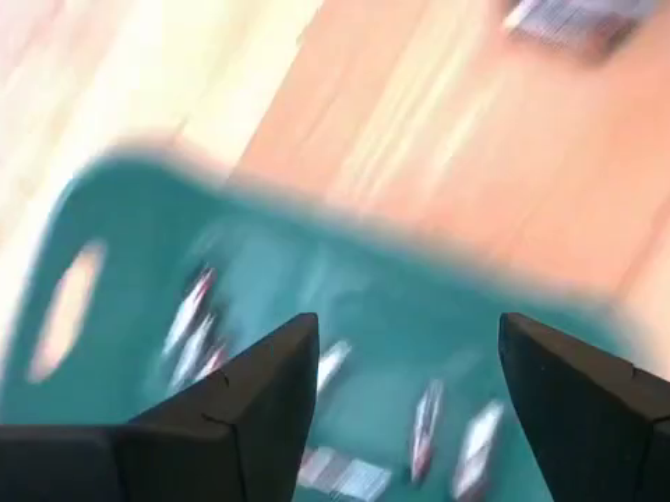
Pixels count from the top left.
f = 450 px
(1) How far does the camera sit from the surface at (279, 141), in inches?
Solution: 9.0 in.
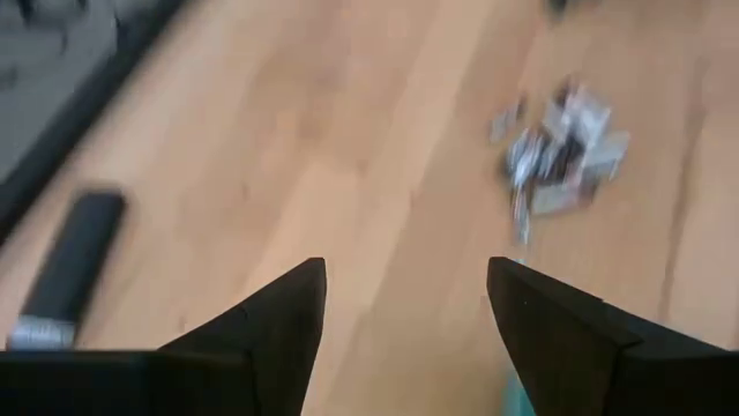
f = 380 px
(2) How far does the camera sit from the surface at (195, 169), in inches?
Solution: 12.6 in.
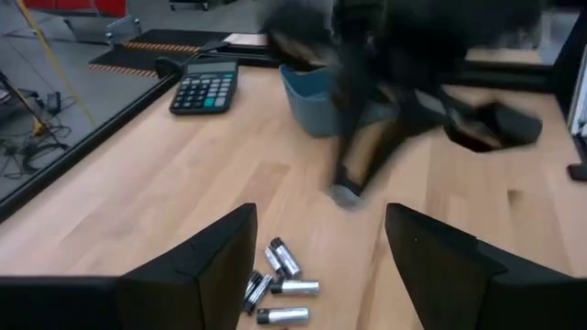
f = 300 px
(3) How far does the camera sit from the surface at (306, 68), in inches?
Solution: 8.8 in.
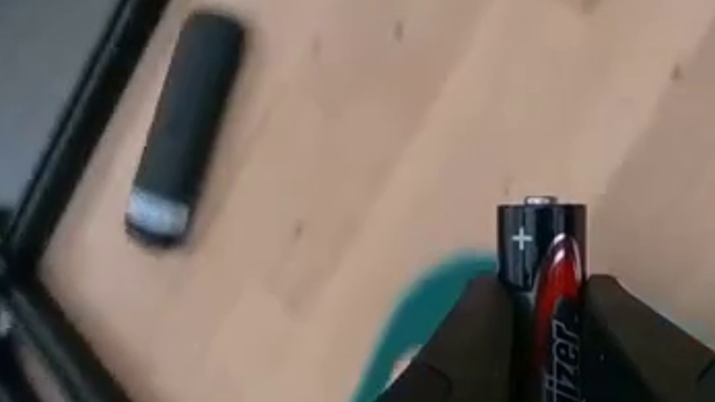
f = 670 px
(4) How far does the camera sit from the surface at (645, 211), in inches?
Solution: 9.9 in.
